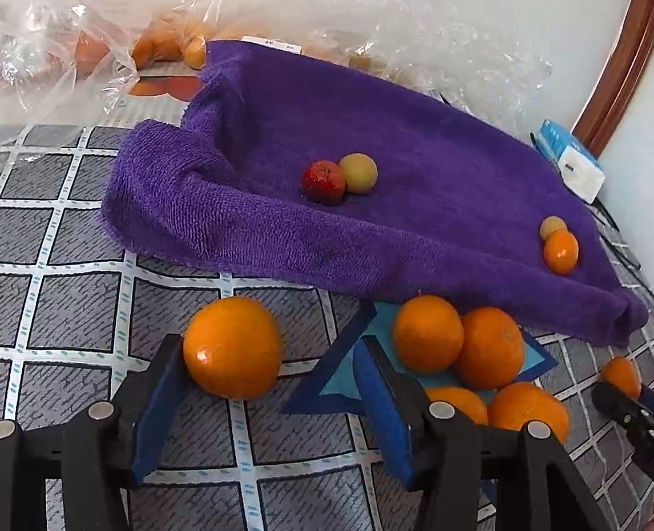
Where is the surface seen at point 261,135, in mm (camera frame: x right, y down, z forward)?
(-41, -83, 212)

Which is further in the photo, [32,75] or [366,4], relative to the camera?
[366,4]

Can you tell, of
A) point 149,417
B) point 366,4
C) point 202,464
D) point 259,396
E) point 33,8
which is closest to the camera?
point 149,417

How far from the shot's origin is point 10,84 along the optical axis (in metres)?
0.135

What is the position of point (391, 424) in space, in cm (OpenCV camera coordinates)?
(1.7, 3.8, 7.9)

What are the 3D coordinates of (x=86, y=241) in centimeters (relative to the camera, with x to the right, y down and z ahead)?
(-10.1, -1.0, 12.3)

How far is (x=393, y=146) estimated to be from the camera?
0.865 ft

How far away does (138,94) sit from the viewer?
0.707 feet

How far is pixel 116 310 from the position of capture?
0.110 meters

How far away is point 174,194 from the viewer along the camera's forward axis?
0.116 metres

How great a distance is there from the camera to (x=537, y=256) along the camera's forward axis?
0.793 ft

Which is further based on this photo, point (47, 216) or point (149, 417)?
point (47, 216)

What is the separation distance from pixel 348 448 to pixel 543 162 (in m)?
0.354

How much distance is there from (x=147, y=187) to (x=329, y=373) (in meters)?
0.099

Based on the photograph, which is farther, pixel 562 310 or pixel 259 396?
pixel 562 310

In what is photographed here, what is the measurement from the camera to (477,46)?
329mm

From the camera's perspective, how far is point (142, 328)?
112 mm

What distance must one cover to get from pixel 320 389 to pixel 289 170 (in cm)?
12.6

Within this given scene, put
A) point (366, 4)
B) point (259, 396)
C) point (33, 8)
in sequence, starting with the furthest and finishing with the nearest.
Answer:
1. point (366, 4)
2. point (33, 8)
3. point (259, 396)

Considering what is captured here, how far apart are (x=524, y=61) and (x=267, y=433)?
453mm

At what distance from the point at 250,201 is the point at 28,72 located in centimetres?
19.8

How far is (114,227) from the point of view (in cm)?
11.7

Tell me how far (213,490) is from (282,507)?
23 mm
